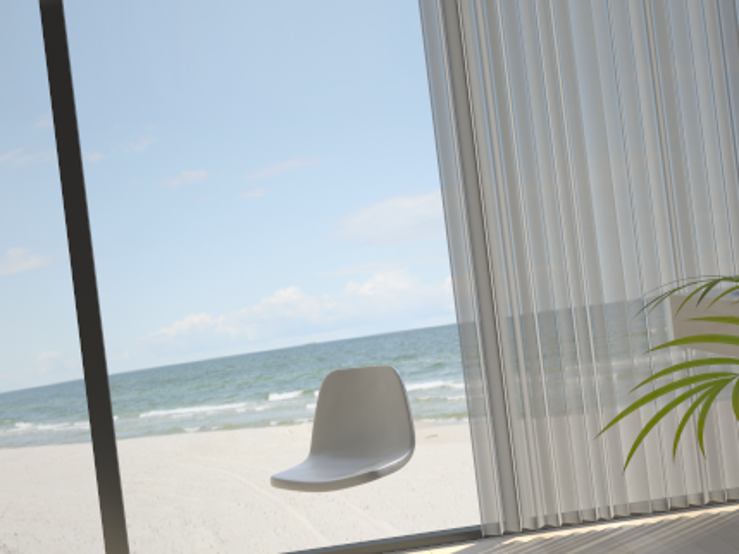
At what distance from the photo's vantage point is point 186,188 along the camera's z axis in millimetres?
15412

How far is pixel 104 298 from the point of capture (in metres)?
15.3

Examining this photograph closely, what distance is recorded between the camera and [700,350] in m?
4.91

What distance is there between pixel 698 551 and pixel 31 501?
11.3 metres

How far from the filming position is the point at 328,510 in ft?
51.1

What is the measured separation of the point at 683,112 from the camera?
5.30m

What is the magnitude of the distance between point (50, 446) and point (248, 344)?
7.16 ft

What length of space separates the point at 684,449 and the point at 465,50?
1587 millimetres

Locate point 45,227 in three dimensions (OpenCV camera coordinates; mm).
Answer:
(-3202, -489, 15174)

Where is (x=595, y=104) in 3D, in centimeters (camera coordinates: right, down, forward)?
(78, -60, 523)

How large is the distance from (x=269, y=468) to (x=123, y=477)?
1.46 m

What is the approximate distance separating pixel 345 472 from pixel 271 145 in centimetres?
1092

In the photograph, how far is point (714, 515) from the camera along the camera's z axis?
5235mm

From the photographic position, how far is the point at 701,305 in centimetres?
484

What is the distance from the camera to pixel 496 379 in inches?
205

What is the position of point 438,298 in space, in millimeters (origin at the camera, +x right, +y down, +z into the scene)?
(702, 217, 15499)

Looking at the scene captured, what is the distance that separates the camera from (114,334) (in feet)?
50.2

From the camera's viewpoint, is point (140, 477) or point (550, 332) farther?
point (140, 477)

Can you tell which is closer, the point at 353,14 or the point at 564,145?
the point at 564,145

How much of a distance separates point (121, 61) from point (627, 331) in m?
10.9

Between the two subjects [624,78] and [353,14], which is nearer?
[624,78]
